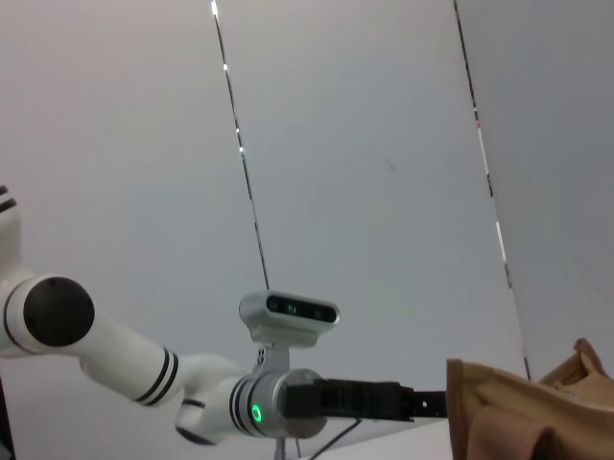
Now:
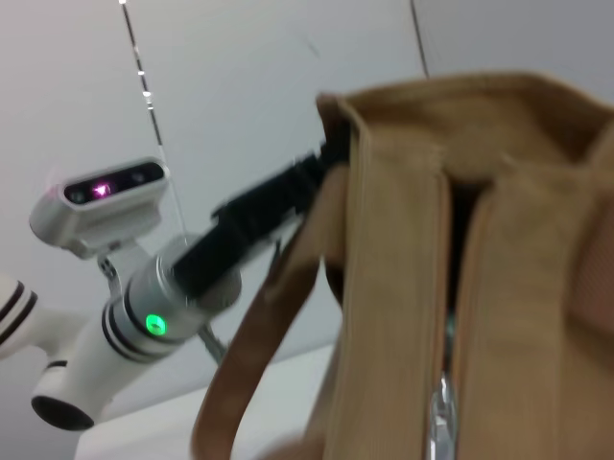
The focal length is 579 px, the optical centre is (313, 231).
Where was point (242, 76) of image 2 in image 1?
[332, 189]
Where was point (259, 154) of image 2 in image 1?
[342, 256]
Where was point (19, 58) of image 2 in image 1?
[156, 174]
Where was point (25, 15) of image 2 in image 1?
[163, 140]
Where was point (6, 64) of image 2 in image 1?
[145, 179]
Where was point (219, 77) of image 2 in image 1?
[313, 190]
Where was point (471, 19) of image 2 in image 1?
[535, 152]
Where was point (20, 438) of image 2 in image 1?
out of view
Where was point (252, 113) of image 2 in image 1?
[339, 221]
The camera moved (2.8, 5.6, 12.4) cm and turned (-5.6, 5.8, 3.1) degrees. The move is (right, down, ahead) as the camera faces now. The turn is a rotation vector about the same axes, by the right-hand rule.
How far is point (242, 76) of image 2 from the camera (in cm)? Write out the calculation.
Match in image 1: (332, 189)
Lens distortion: small
With the camera's turn undone = (332, 189) rotated by (5.6, -5.8, -3.1) degrees = (269, 132)
Disparity in y = 132 - 76 = 56 px
Pixels from centre = 132 - 231 = -99 px
Depth = (focal length * move down - pixels from centre * move ahead) / disparity = (579 * 5.6 - (-99) * 12.4) / 56 = (3242.4 - (-1227.6)) / 56 = 4470 / 56 = 79.8 cm
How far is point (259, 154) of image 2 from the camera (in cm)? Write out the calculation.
Match in image 1: (342, 256)
Lens distortion: small
With the camera's turn undone = (342, 256) rotated by (5.6, -5.8, -3.1) degrees = (283, 199)
Disparity in y = 199 - 154 = 45 px
Pixels from centre = 199 - 231 = -32 px
Depth = (focal length * move down - pixels from centre * move ahead) / disparity = (579 * 5.6 - (-32) * 12.4) / 45 = (3242.4 - (-396.8)) / 45 = 3639.2 / 45 = 80.9 cm
